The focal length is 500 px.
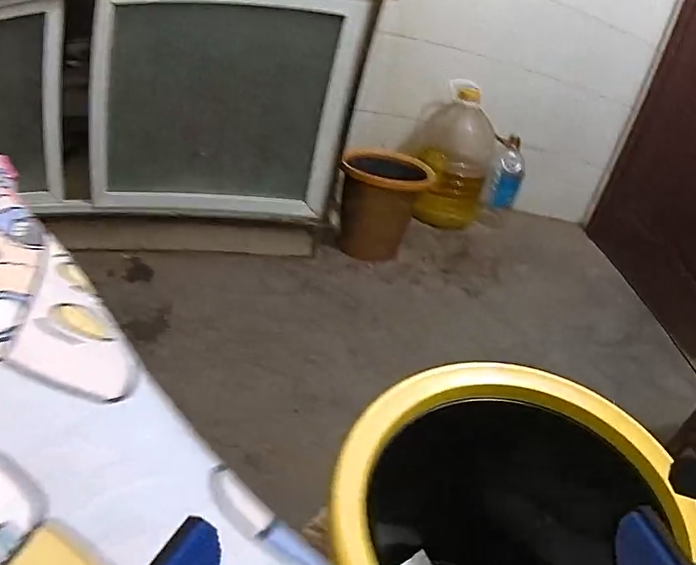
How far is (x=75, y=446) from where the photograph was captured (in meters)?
0.20

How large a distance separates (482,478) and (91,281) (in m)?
1.12

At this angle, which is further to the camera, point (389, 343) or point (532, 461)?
point (389, 343)

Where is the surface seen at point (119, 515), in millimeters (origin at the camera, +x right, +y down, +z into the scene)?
(-101, 92, 179)

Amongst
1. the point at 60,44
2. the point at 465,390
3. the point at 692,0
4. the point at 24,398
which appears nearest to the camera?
the point at 24,398

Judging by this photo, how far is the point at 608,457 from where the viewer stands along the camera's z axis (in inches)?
13.48

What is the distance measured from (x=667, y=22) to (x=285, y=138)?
1600 mm

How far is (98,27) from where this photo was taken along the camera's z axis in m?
0.93

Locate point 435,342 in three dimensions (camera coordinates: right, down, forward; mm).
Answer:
(213, 144, 1188)

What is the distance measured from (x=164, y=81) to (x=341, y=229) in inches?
25.70

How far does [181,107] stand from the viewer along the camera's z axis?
110.4 centimetres

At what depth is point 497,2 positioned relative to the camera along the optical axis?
4.922ft

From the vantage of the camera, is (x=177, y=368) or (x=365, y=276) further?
(x=365, y=276)

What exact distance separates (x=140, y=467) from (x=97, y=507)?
1.18 inches

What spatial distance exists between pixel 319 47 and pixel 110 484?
106.7 cm

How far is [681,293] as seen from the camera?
1.43 metres

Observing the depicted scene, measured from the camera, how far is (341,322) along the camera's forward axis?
1.19m

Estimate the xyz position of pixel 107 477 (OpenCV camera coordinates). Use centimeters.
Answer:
(-11.2, 8.1, 19.3)

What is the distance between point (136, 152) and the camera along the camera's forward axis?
1.15 meters

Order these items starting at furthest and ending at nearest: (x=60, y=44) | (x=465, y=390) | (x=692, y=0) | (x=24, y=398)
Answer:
(x=692, y=0), (x=60, y=44), (x=465, y=390), (x=24, y=398)

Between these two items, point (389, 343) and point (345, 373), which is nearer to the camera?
point (345, 373)

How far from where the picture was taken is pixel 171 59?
102.7 cm

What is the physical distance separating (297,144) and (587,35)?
1229 millimetres
